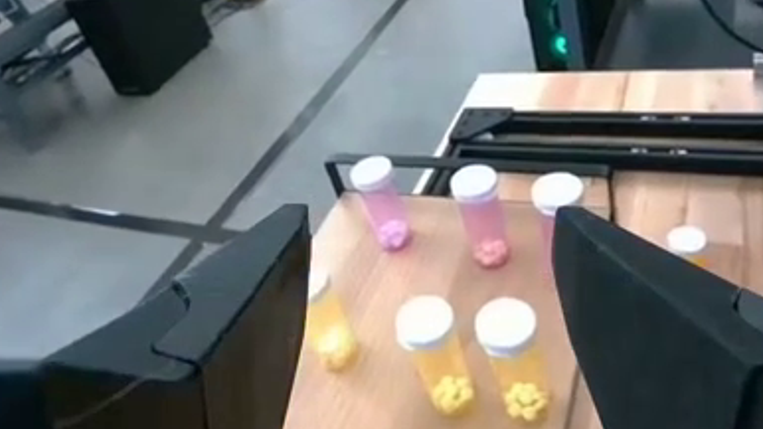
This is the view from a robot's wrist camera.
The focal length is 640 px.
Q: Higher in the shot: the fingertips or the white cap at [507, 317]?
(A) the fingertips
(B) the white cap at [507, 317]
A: (A)
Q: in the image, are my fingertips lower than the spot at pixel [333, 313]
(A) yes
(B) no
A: (B)
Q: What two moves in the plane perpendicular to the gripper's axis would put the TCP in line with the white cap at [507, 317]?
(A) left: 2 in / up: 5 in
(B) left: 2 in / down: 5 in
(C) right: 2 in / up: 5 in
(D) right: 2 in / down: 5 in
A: (D)
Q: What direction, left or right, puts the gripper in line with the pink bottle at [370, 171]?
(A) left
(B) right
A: (A)
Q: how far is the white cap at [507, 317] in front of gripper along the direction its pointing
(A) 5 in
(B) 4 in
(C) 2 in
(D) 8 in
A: (A)
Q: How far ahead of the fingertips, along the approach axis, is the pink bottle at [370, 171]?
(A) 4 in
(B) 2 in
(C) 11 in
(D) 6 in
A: (C)
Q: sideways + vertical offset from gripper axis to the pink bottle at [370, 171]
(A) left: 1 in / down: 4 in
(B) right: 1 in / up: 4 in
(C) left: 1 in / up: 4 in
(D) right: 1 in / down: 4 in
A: (A)
